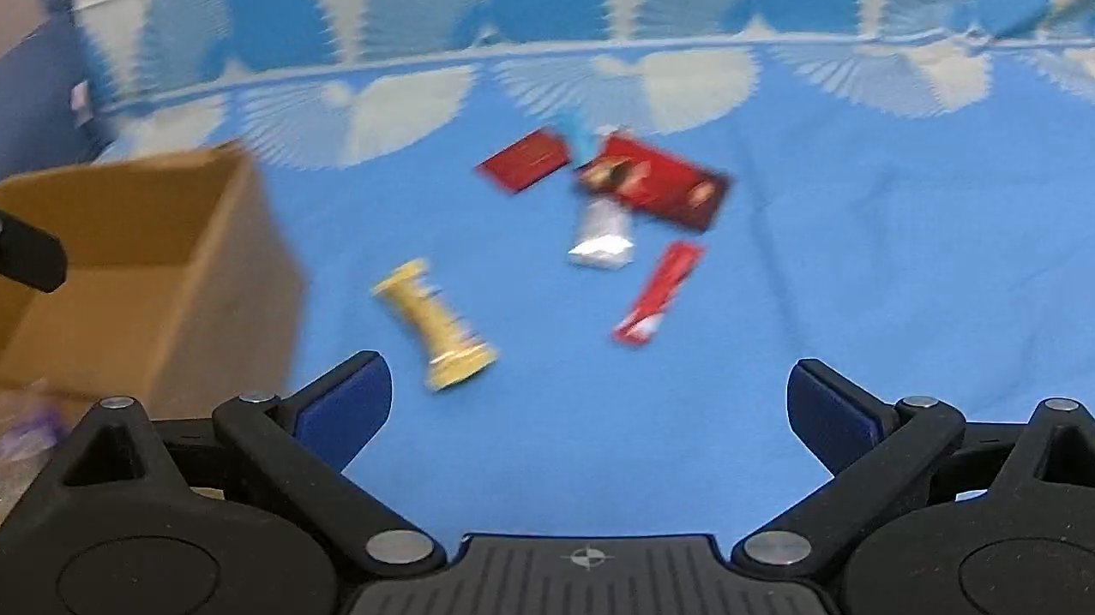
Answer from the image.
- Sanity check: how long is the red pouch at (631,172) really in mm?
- 107 mm.
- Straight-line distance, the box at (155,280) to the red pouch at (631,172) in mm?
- 392 mm.
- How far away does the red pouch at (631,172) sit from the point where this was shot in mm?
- 505 mm.
